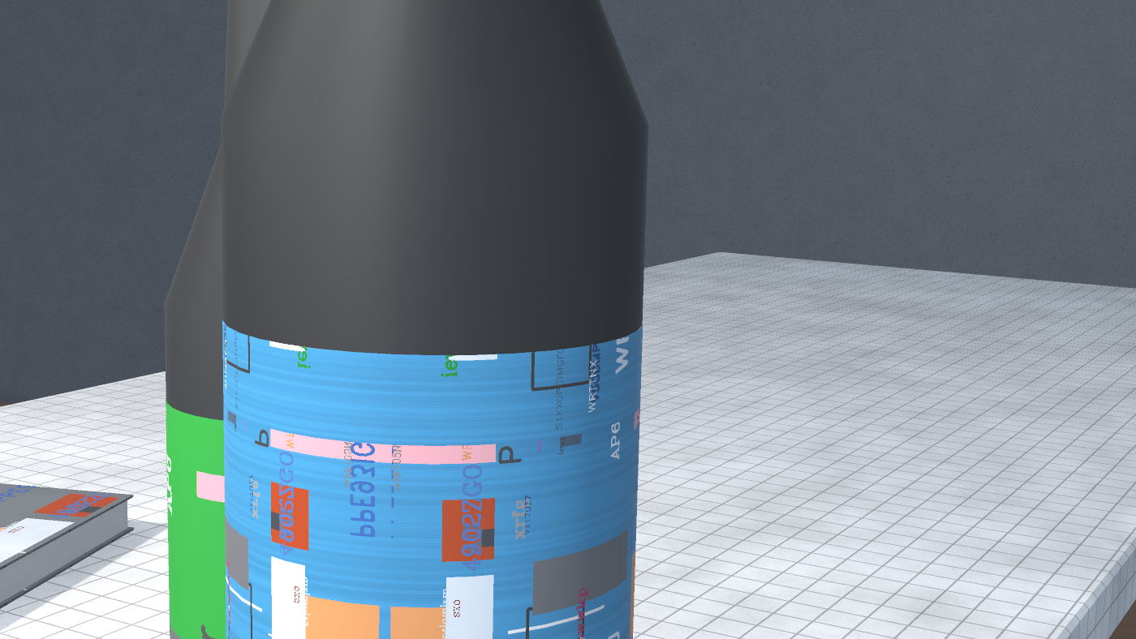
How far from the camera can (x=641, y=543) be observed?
65.3cm

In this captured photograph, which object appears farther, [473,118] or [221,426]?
[221,426]

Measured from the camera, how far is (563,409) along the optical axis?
260 mm

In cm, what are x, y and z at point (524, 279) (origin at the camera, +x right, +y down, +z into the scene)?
(-0.7, -0.6, 25.2)

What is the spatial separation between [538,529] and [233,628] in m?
0.06

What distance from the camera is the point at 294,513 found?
0.854 feet

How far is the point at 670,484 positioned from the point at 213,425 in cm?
41.5

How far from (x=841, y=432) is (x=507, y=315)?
2.080 feet

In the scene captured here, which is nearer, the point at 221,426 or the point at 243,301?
the point at 243,301

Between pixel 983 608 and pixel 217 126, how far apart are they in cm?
373.4

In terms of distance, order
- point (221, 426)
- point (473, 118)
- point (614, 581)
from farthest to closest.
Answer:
point (221, 426) → point (614, 581) → point (473, 118)

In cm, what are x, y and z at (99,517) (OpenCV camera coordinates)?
(-18.8, 8.0, 63.0)

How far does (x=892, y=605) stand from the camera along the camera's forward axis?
0.58 meters

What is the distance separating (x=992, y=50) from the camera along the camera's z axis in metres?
3.40

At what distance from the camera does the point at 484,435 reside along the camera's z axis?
25.4cm

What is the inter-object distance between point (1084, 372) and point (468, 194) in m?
0.89

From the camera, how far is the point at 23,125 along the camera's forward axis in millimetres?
4324

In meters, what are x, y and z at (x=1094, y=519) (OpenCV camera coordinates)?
(0.237, 0.090, 0.705)

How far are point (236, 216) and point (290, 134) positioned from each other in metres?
0.02

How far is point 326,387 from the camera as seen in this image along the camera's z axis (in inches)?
9.99

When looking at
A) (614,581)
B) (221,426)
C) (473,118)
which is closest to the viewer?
(473,118)

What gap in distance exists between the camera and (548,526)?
0.26 m
